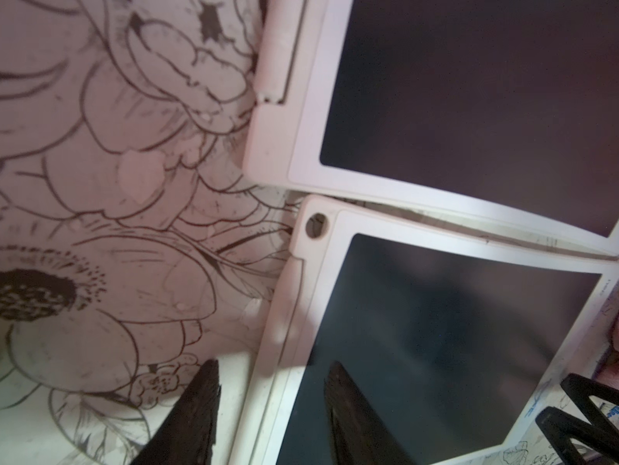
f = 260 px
**Guess how far the point at column 97, row 43 is from the lens. [inches]**
2.0

**How much extra depth does the point at column 161, row 353 have over the point at column 176, row 28? [inches]**
0.9

**depth check: the point at column 359, row 16 vs the point at column 420, row 290, which is farther**
point at column 420, row 290

**I want to know how far the point at column 420, row 290 is from the point at column 259, row 378. [inches]**
2.9

**What depth would a depth sensor at the camera report for the point at column 427, row 121? [inches]**
3.5

**distance camera the point at column 259, row 378
[inches]**
3.8

**Any idea how far the point at column 97, row 43 is from the point at column 161, row 353? [inches]**
3.3

**If you stretched a string from the point at column 427, row 121 straight to the point at column 359, row 16, how long would it be? [inches]**
1.4

